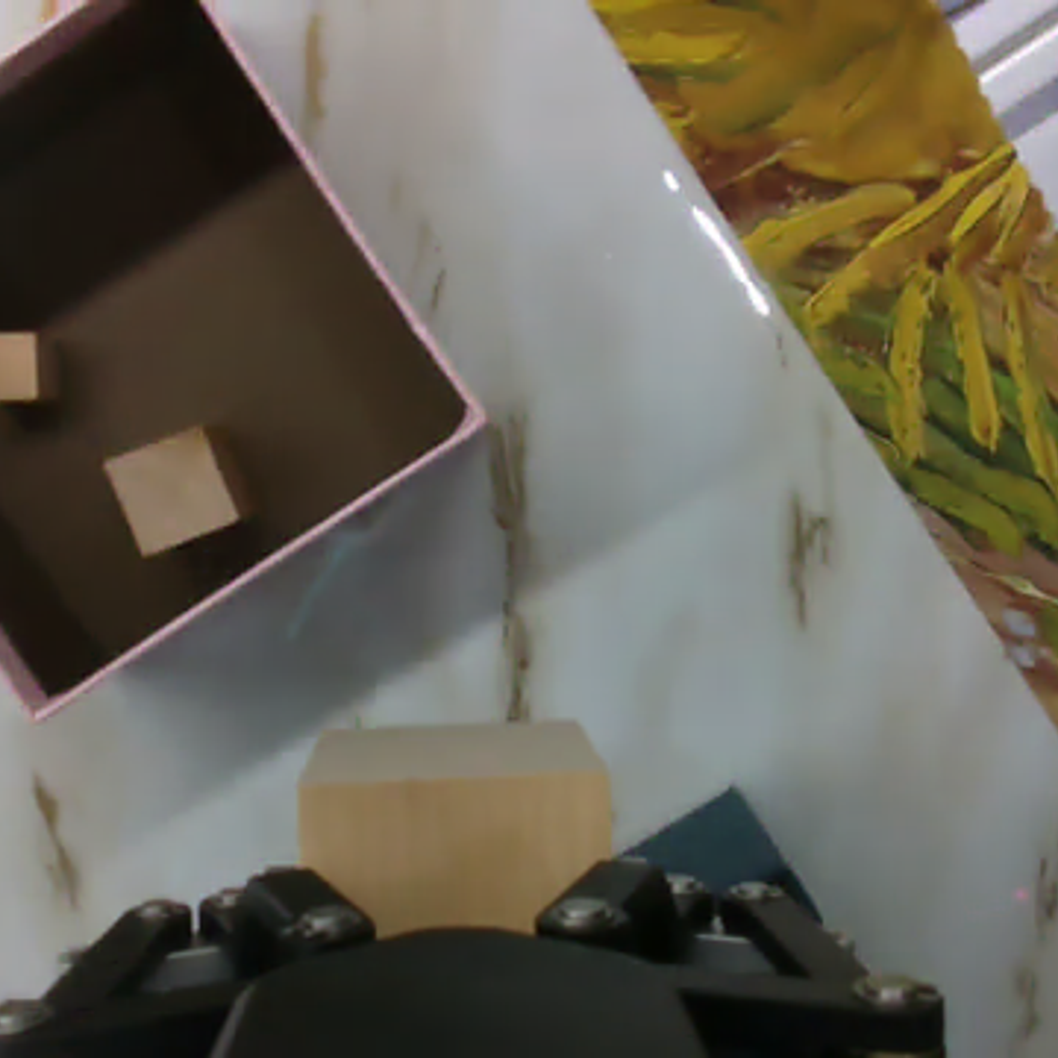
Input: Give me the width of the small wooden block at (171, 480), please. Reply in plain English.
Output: In reality, the small wooden block at (171, 480) is 3.4 cm wide.
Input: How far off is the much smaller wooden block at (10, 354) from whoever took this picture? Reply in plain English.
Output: The much smaller wooden block at (10, 354) is at a depth of 39.0 cm.
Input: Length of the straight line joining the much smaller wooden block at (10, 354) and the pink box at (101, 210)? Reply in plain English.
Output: The distance of the much smaller wooden block at (10, 354) from the pink box at (101, 210) is about 5.3 cm.
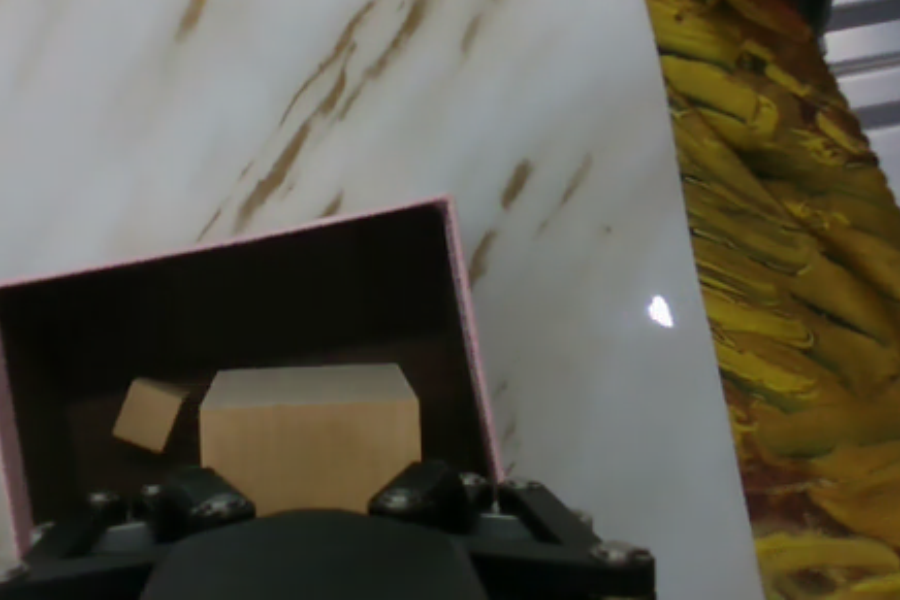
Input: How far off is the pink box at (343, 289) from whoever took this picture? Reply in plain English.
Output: The pink box at (343, 289) is at a depth of 34.1 cm.
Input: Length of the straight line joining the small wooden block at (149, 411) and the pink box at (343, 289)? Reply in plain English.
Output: The distance of the small wooden block at (149, 411) from the pink box at (343, 289) is about 8.1 cm.
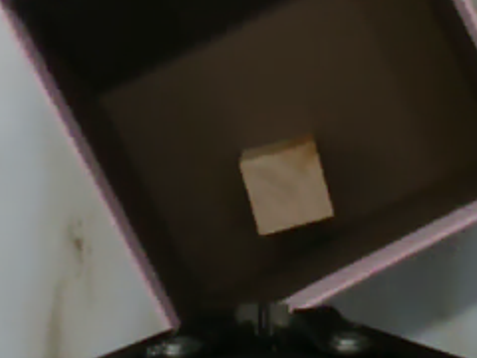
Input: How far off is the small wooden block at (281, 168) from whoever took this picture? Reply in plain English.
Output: The small wooden block at (281, 168) is at a depth of 34.4 cm.
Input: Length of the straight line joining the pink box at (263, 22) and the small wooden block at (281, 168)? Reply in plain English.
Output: The distance of the pink box at (263, 22) from the small wooden block at (281, 168) is about 6.4 cm.
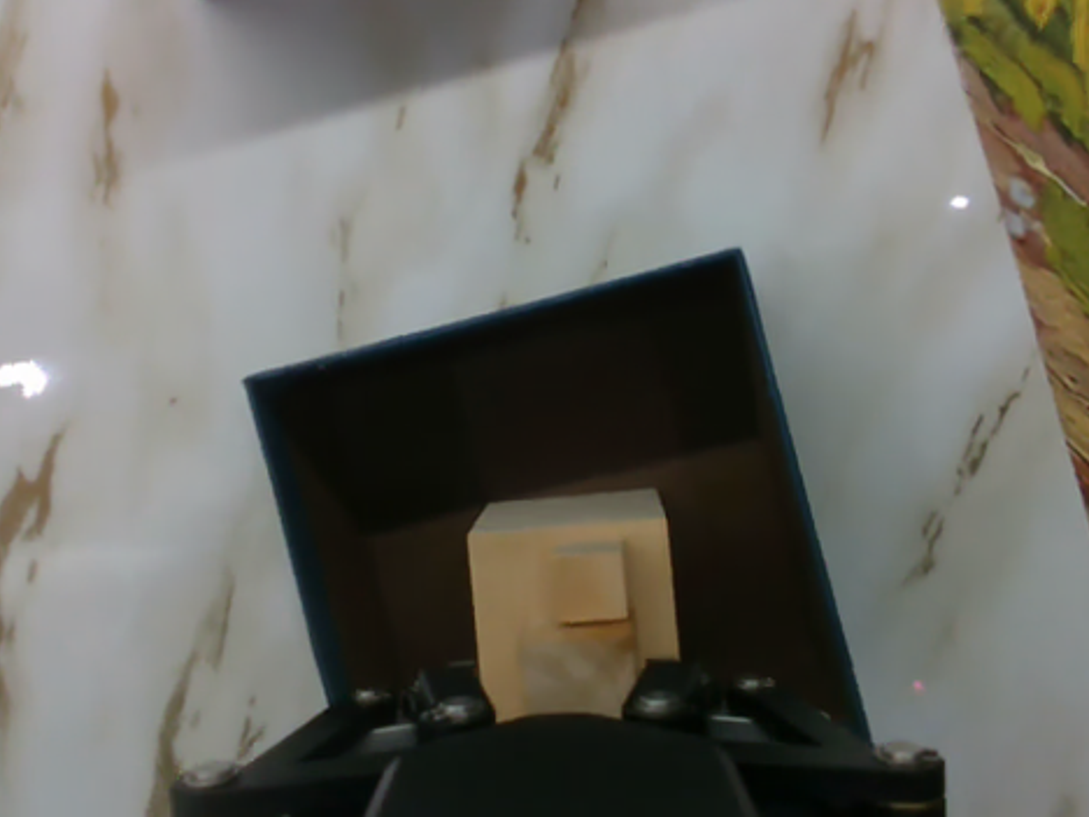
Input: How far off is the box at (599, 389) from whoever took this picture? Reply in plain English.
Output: The box at (599, 389) is at a depth of 36.1 cm.
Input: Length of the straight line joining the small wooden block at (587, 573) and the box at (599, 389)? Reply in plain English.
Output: The distance of the small wooden block at (587, 573) from the box at (599, 389) is about 9.0 cm.
